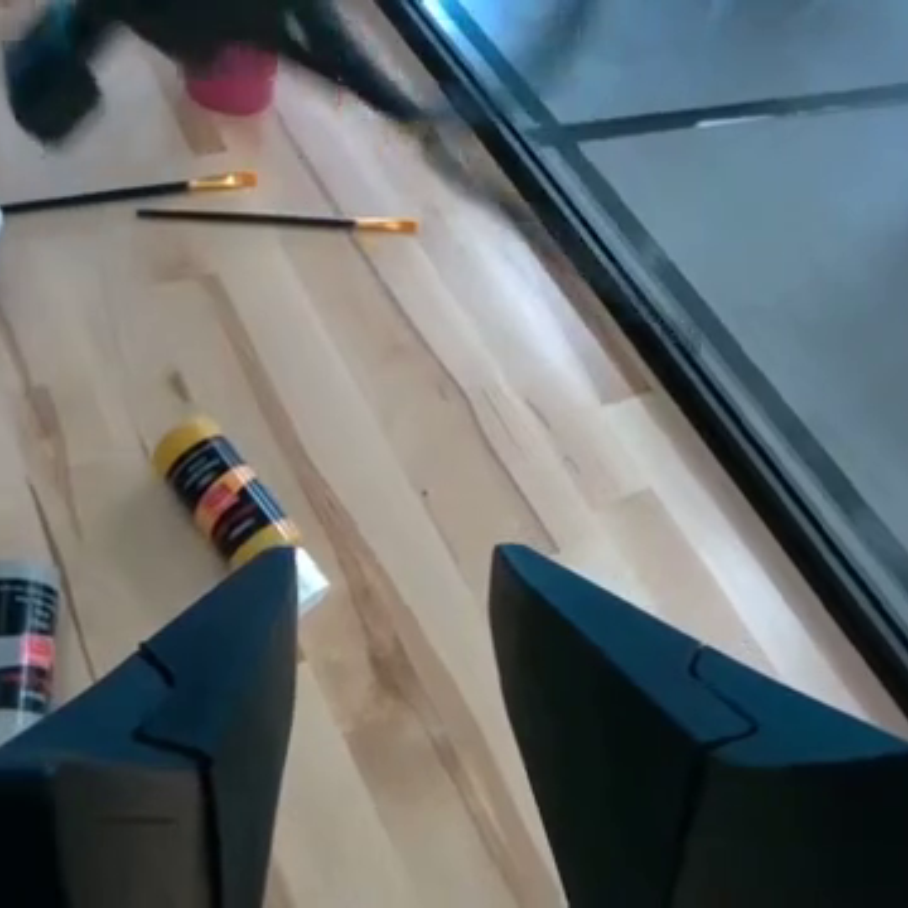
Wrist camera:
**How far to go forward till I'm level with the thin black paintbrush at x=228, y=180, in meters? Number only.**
0.44

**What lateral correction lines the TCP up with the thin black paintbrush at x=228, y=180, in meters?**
left: 0.08

